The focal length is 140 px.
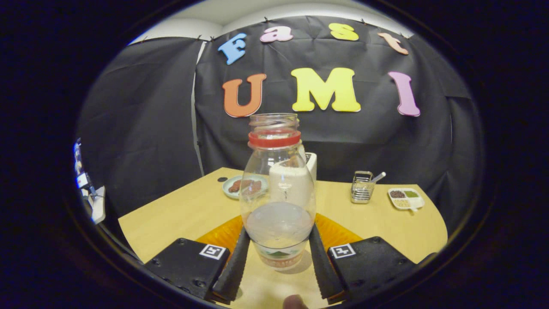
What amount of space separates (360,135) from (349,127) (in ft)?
0.214

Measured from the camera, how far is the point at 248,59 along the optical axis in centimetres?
74.4

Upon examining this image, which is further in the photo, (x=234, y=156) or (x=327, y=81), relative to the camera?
(x=234, y=156)

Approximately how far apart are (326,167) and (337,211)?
32.3 centimetres

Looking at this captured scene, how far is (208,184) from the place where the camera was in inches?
24.41

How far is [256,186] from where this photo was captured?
0.091 metres

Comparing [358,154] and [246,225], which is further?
[358,154]

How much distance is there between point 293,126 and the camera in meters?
0.088

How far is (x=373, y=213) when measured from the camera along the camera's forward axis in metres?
0.337

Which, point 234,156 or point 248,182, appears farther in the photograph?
point 234,156

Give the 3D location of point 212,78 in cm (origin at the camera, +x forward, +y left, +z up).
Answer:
(86.0, 53.2, 75.0)

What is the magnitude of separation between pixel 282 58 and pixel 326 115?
0.522 metres

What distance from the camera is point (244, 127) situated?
2.677ft

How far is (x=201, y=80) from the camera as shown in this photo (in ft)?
2.834

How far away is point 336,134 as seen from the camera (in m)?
0.624

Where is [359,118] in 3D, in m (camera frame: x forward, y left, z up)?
(0.568, -0.387, 0.226)

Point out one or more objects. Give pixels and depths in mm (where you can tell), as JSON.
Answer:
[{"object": "white cup-like container", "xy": [296, 180], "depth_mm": 91}, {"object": "wire basket", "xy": [362, 187]}, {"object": "wooden worktop", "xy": [180, 214], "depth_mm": 401}, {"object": "orange coaster", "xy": [218, 235], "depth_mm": 92}, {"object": "bottle", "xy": [278, 189], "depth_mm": 89}, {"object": "small divided dish", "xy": [405, 198]}]

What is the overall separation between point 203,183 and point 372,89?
103.2cm
